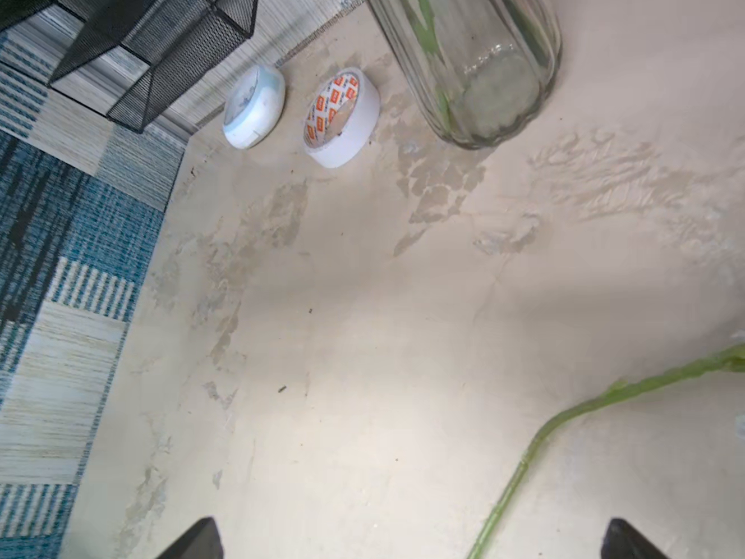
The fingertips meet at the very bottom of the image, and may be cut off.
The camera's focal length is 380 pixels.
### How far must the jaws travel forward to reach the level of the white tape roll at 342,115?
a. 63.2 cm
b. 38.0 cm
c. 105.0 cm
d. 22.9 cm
b

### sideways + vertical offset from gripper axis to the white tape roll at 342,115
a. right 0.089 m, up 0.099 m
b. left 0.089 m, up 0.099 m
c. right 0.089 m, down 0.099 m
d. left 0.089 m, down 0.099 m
b

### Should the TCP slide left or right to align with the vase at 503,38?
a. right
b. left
a

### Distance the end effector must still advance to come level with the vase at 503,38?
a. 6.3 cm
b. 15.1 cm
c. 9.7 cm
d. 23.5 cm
d

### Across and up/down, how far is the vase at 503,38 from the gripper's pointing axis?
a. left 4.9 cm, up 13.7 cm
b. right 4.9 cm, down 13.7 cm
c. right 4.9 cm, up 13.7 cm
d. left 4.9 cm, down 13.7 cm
c

